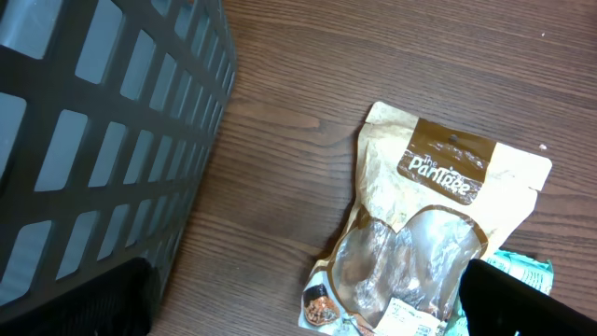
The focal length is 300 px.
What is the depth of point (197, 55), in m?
0.182
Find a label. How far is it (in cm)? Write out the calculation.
Location: (446, 158)
Endpoints: (409, 141), (484, 175)
Size in pixels = √((484 − 409)² + (175 − 141)²) = 82 px
Physical size ≈ 6.9 cm
Depth = focal length × physical size ÷ size in pixels = 300 × 6.9 ÷ 82 = 25.2 cm
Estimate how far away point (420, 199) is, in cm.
26.2
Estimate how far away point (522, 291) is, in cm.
7.1
